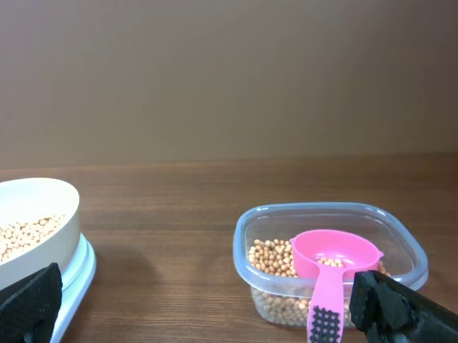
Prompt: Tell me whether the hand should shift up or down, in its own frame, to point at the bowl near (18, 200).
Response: down

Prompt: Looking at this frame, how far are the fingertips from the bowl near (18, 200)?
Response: about 358 millimetres

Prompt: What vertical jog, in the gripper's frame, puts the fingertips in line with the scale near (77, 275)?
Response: 163 millimetres down

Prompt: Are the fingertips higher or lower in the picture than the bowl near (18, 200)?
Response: lower

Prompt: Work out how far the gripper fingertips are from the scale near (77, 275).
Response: about 278 millimetres

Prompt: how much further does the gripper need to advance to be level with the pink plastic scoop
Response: about 178 millimetres

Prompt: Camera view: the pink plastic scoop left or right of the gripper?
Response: right

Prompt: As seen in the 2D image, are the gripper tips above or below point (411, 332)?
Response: above

